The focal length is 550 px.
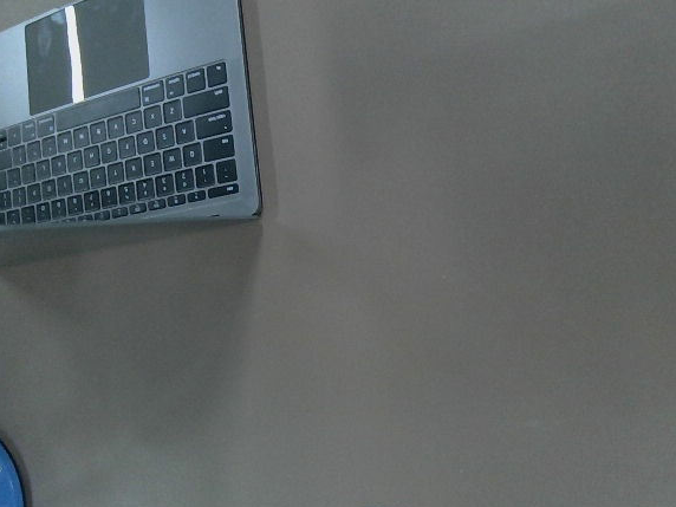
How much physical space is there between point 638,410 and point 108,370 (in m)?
0.390

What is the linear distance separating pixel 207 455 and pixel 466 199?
27.1cm

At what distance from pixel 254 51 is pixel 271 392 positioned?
0.825 ft

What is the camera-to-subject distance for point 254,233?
0.403m

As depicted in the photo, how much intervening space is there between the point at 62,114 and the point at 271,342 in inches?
10.72

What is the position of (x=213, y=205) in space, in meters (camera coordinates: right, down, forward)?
(-0.093, -0.036, 0.407)

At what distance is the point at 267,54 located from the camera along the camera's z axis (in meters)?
0.399

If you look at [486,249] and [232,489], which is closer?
[486,249]

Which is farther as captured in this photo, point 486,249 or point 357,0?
point 357,0

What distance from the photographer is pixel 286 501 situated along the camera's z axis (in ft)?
1.287

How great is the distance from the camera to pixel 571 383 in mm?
320

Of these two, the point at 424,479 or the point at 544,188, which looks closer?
the point at 544,188

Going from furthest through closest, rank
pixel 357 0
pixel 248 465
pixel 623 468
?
pixel 248 465
pixel 357 0
pixel 623 468

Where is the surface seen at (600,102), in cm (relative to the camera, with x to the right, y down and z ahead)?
(15.2, -8.8, 31.5)

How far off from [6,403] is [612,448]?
501mm

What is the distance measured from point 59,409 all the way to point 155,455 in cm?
10.9

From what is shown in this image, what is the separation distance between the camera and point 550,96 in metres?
0.325

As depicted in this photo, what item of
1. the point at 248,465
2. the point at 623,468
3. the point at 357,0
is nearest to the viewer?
the point at 623,468

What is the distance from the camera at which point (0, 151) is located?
1.633ft

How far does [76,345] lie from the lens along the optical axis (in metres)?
0.471

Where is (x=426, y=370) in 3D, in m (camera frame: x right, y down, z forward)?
(0.057, 0.075, 0.354)

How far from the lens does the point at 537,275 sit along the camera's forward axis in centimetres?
32.8

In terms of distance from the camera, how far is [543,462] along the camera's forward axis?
0.326 metres
